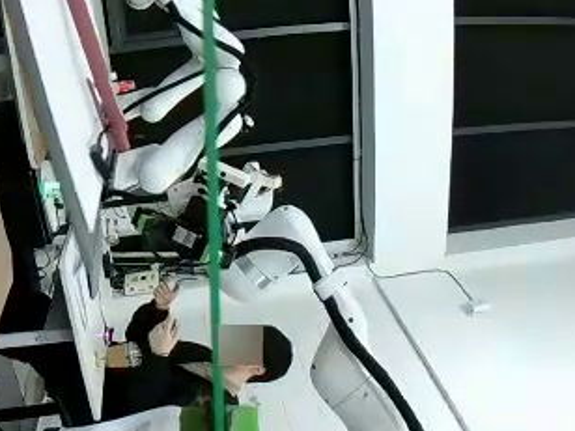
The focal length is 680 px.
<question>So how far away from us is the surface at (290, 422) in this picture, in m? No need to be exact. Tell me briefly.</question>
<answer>From where the picture was taken, the surface at (290, 422) is about 4.07 meters away.</answer>
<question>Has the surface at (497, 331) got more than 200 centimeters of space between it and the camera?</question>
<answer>yes</answer>
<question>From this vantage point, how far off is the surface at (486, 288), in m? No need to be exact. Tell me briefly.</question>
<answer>From where the picture was taken, the surface at (486, 288) is about 5.24 meters away.</answer>
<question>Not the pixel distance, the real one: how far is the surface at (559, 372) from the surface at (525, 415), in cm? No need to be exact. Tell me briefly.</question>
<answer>Measured in 3D, the distance from the surface at (559, 372) to the surface at (525, 415) is 53 centimeters.</answer>
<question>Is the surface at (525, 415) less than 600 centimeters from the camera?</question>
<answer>yes</answer>
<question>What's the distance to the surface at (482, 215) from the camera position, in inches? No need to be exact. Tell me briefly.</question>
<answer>The surface at (482, 215) appears at a camera distance of 233 inches.</answer>
